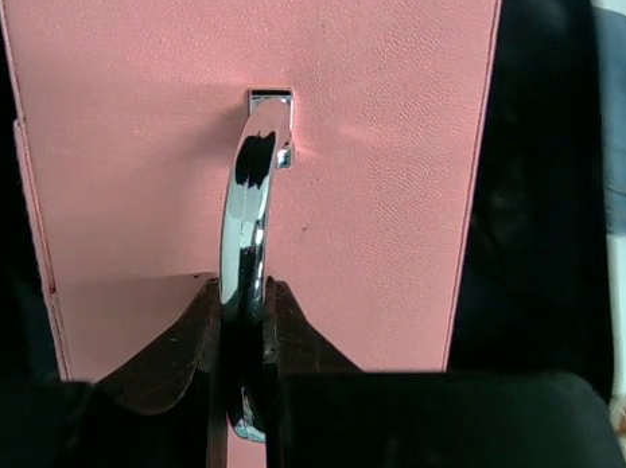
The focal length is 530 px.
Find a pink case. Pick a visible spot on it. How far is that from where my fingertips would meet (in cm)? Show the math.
Where the fingertips would meet: at (250, 288), depth ≈ 14.9 cm
Pink case: at (159, 7), depth ≈ 12.8 cm
Forward = object depth − fingertip depth = 12.8 − 14.9 = -2.1 cm
Right of the fingertips ≈ -2.1 cm
Down from the fingertips ≈ -7.1 cm
Straight-line distance = √(forward² + right² + down²) = √((-2.1)² + (-2.1)² + (-7.1)²) = 7.7 cm
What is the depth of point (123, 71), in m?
0.14
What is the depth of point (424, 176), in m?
0.15
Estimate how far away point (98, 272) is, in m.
0.16
